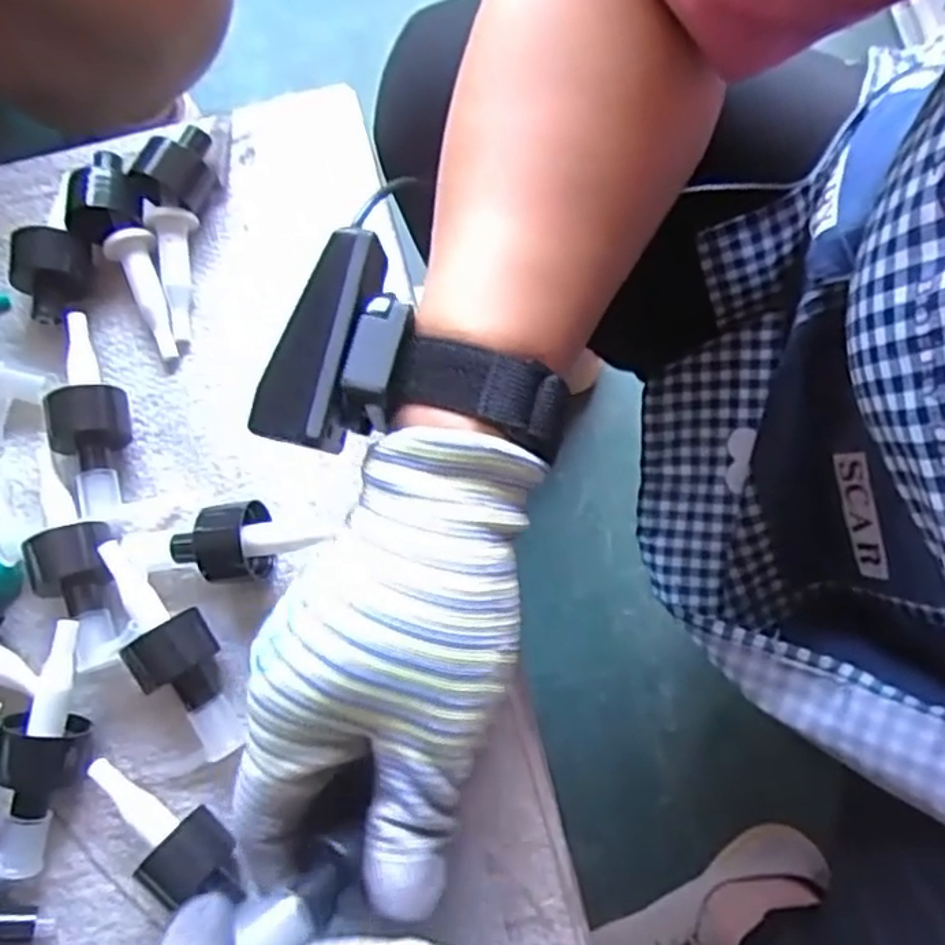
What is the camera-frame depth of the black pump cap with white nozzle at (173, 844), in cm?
28.6
